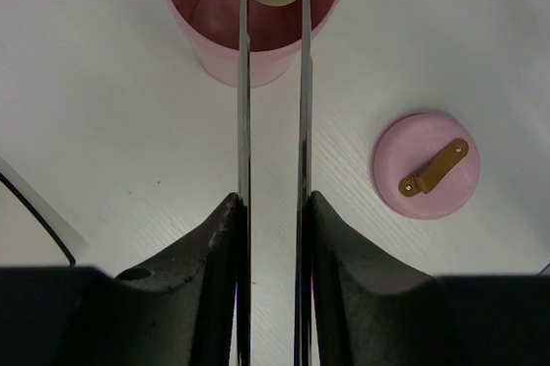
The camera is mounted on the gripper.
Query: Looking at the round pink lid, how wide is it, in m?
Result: It measures about 0.106 metres.
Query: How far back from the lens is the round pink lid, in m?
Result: About 0.371 metres from the camera.
